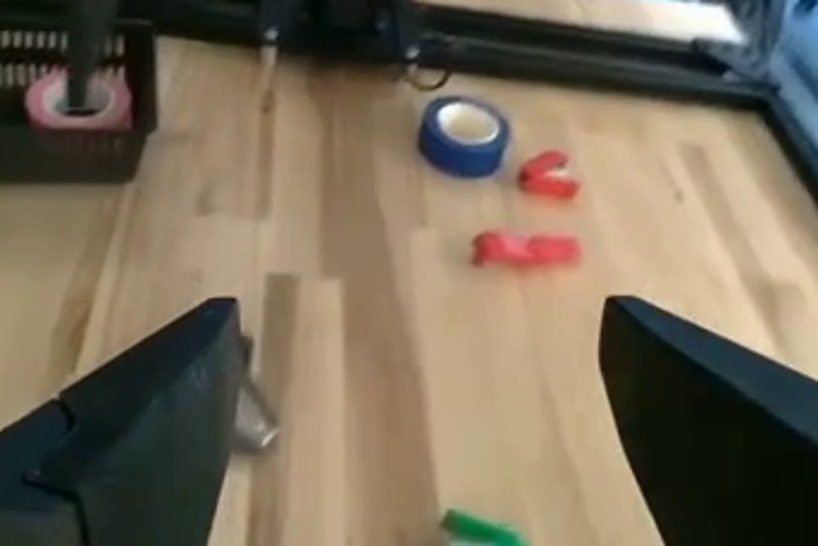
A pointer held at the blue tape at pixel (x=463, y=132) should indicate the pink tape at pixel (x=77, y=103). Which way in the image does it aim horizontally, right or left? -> left
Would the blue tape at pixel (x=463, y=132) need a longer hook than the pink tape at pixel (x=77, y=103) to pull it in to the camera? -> yes
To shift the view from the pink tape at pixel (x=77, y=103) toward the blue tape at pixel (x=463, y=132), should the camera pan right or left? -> right
